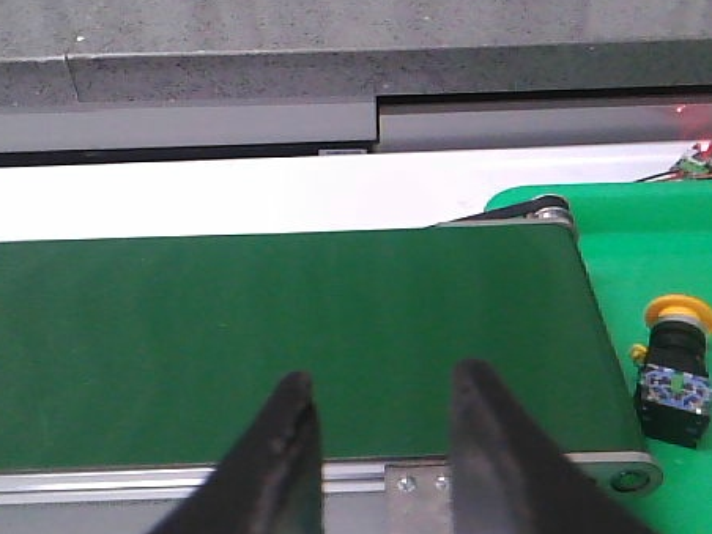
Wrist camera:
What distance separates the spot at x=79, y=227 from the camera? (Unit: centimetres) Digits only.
55.3
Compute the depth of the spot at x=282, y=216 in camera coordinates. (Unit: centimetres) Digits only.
55.7
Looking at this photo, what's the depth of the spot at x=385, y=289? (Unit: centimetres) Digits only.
40.0
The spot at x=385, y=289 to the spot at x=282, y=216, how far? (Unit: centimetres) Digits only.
17.8
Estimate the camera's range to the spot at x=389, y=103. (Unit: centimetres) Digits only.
59.3
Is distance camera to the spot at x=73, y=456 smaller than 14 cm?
Nope
